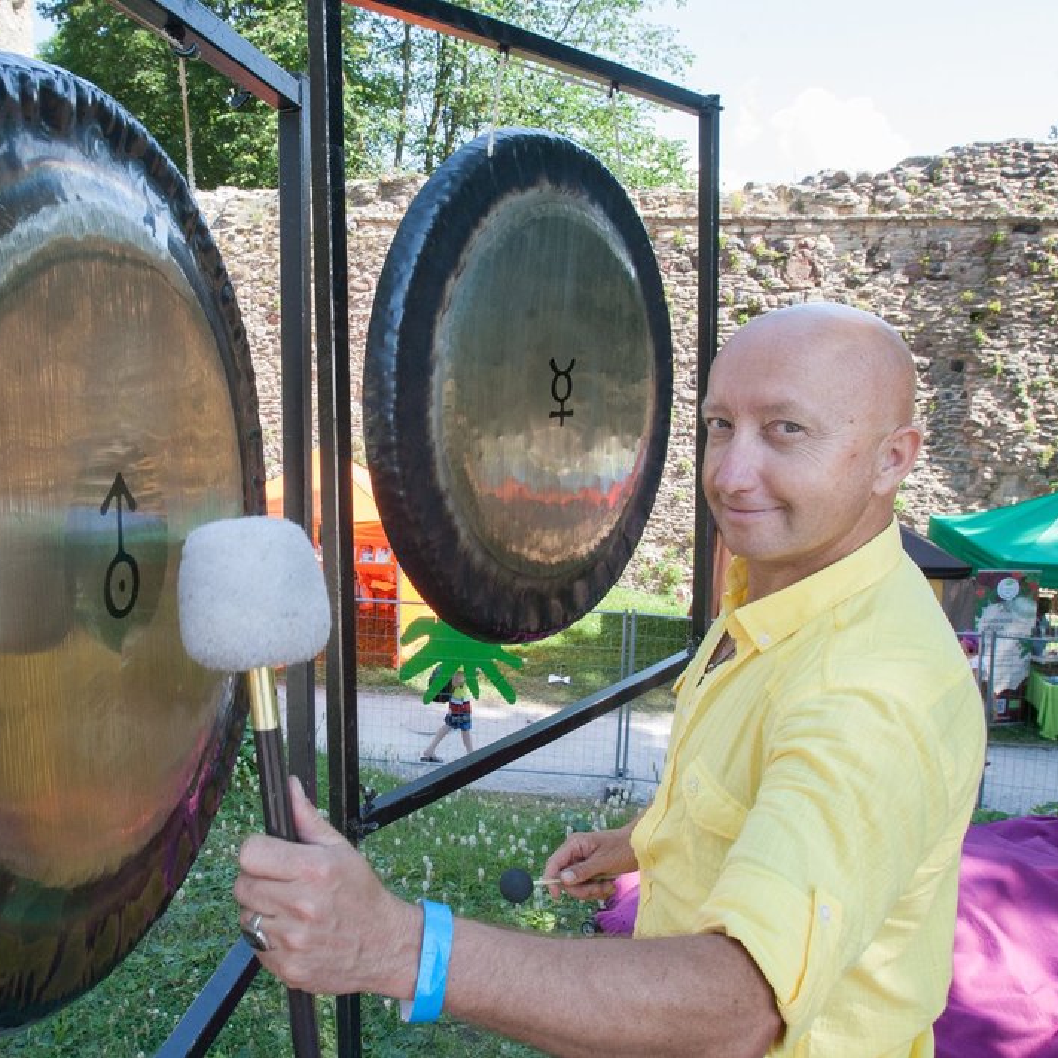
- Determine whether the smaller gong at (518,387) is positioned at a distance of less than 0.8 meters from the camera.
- no
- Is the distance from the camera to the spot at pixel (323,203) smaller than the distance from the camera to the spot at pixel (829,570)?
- no
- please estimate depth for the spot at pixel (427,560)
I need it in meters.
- 1.69 meters
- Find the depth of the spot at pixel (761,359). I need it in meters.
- 1.19 meters
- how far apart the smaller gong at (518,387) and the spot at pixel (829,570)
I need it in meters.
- 0.81 meters
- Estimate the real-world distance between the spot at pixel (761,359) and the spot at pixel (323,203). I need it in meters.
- 0.59 meters
